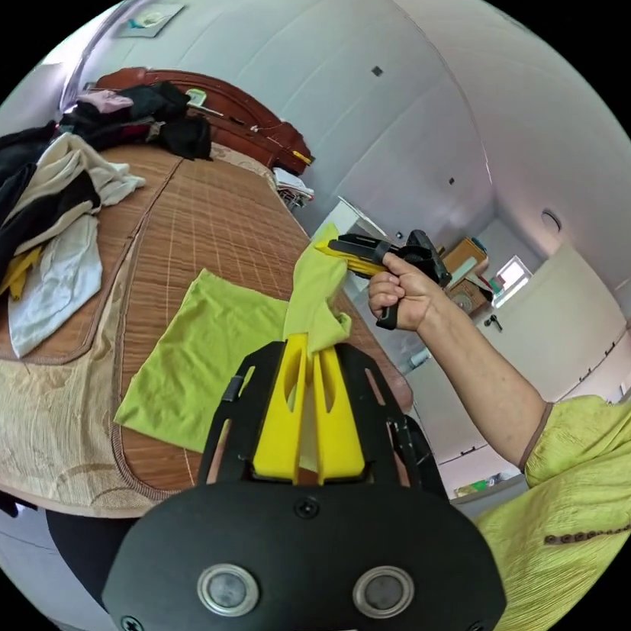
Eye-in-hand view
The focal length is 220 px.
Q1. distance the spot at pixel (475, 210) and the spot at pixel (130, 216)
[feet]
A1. Best guess: 17.6 ft.

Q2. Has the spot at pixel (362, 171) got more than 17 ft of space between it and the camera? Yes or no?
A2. No

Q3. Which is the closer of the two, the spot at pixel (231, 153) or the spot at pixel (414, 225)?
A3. The spot at pixel (231, 153) is the nearer one.

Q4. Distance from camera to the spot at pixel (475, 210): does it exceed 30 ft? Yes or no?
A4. No

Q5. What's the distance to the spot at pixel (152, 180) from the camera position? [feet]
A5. I'd say 2.0 ft.

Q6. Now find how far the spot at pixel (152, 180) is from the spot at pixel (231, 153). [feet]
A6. roughly 4.1 ft

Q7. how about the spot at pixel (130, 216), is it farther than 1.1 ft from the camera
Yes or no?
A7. Yes

